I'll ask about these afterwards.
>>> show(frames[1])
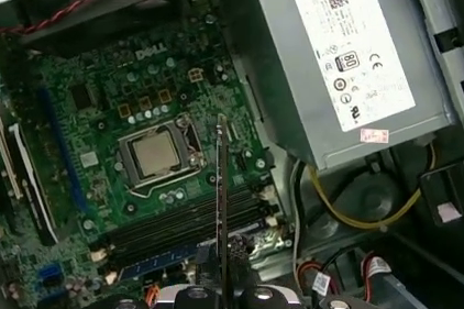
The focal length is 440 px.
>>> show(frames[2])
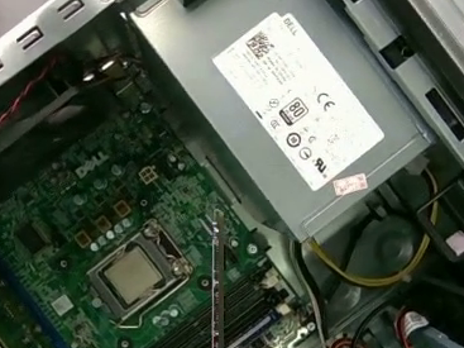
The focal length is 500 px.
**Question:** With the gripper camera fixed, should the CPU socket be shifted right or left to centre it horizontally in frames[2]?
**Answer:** right

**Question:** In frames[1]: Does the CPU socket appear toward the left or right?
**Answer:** left

